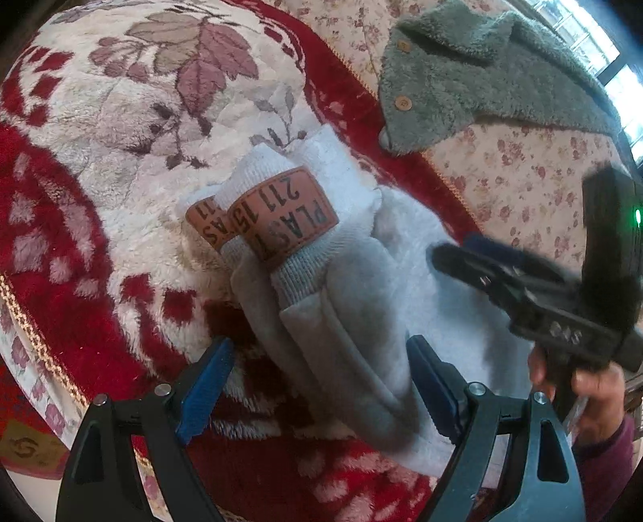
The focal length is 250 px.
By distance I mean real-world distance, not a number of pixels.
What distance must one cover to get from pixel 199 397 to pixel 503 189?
51.7cm

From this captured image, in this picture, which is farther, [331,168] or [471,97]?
[471,97]

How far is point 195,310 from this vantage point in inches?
4.84

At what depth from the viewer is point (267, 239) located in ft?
0.353

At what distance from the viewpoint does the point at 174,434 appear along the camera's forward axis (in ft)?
0.163

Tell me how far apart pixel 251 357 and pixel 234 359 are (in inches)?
0.47

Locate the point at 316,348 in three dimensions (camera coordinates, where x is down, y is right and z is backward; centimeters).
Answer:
(3.3, -0.2, -10.1)

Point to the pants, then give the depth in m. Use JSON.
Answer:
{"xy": [361, 304], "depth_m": 0.097}

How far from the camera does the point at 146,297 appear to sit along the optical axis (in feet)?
0.371

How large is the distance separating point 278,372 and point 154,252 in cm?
10.3

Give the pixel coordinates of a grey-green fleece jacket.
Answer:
[482,72]

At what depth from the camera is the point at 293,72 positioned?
0.810 feet

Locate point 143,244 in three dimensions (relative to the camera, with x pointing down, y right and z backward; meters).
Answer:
(-0.016, -0.111, -0.126)

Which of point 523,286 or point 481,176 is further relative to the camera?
point 481,176

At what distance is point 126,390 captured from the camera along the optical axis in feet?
0.286

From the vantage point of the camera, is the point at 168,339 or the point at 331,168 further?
the point at 331,168

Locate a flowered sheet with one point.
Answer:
[522,172]

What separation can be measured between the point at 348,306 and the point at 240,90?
23.7 cm

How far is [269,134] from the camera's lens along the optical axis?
23.4 cm

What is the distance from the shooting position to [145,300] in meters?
0.112
